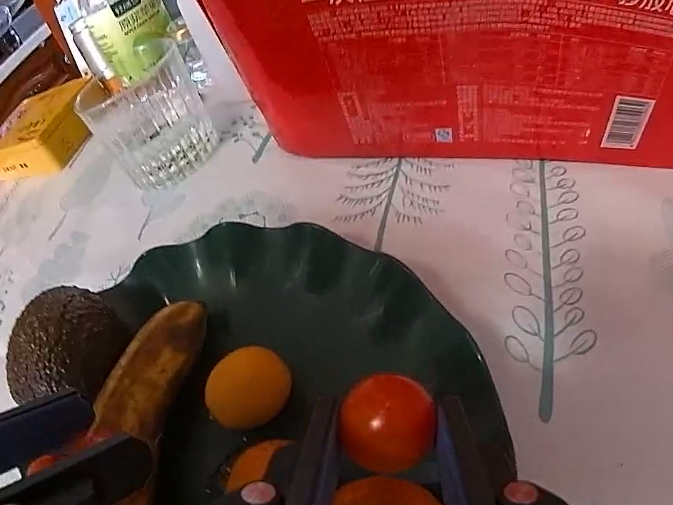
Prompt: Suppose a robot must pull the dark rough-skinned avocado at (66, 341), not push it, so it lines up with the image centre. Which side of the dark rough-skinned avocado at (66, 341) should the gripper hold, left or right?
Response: right

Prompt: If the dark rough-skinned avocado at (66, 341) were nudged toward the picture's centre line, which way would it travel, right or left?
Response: right

